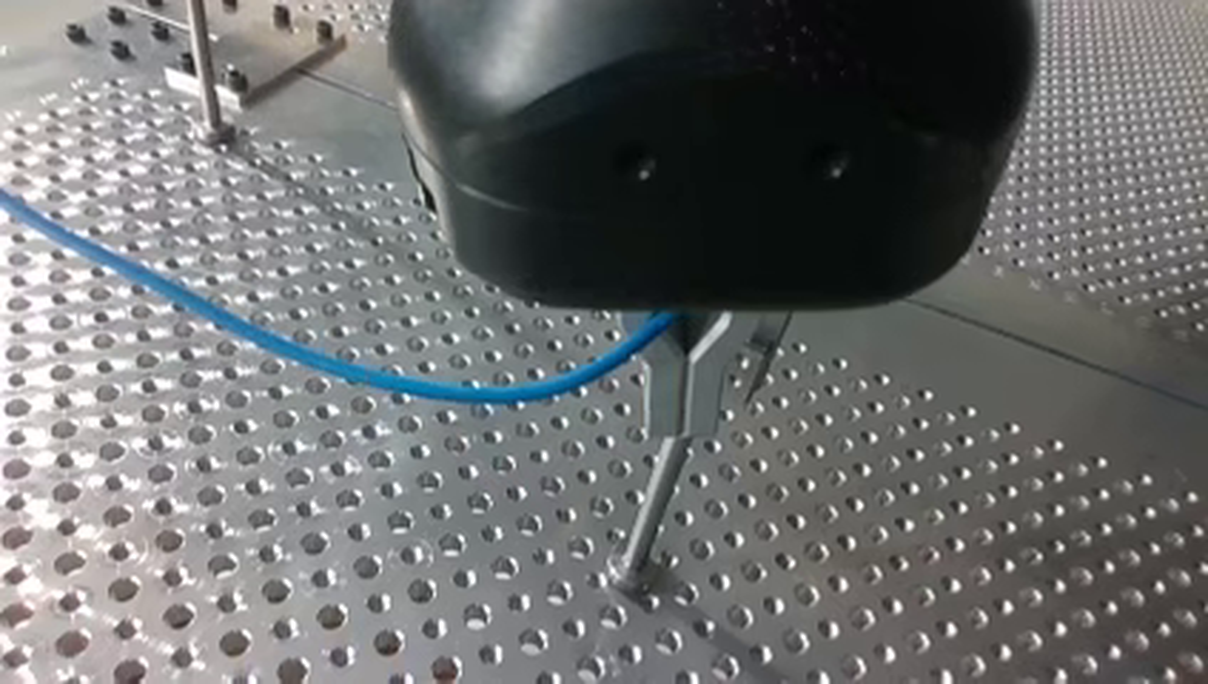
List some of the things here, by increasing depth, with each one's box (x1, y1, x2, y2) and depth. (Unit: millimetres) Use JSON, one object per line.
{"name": "metal rod", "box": [613, 436, 689, 590], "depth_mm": 297}
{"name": "metal rod", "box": [188, 0, 231, 142], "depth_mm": 435}

